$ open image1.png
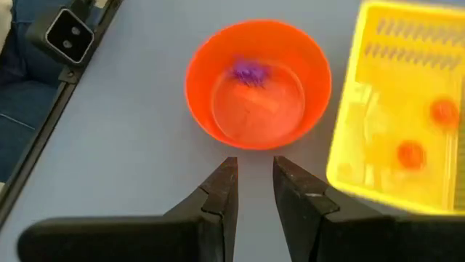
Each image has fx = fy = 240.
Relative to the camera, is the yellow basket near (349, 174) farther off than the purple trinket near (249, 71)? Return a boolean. False
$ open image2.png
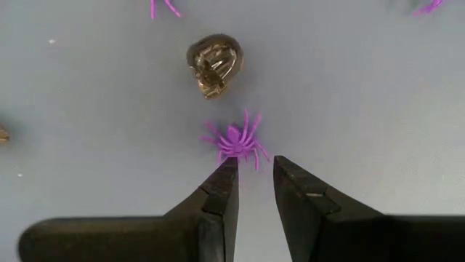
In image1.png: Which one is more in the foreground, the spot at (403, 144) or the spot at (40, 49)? The spot at (403, 144)
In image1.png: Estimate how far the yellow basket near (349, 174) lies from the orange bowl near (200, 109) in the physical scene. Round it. 5 in
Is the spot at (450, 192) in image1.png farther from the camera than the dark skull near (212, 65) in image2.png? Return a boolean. True
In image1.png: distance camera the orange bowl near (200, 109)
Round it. 8 in
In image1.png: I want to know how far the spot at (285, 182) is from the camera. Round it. 3 in
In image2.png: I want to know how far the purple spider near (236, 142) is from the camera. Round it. 4 in
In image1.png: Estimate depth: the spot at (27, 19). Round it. 18 in
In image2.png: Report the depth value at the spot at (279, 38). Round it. 4 in
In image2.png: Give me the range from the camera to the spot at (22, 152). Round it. 4 in
